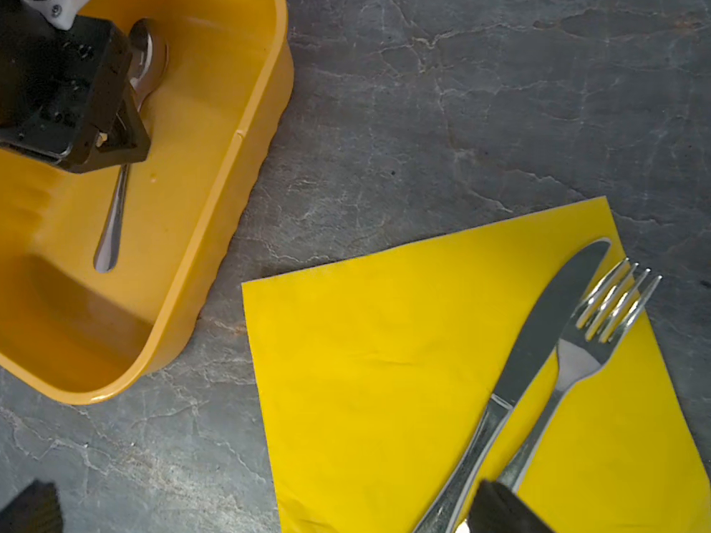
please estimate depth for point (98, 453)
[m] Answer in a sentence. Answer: Point (98, 453) appears at a camera distance of 0.286 metres.
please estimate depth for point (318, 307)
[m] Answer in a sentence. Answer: Point (318, 307) appears at a camera distance of 0.278 metres.
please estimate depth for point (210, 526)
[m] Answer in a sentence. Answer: Point (210, 526) appears at a camera distance of 0.274 metres.
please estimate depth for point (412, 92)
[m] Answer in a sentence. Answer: Point (412, 92) appears at a camera distance of 0.293 metres.
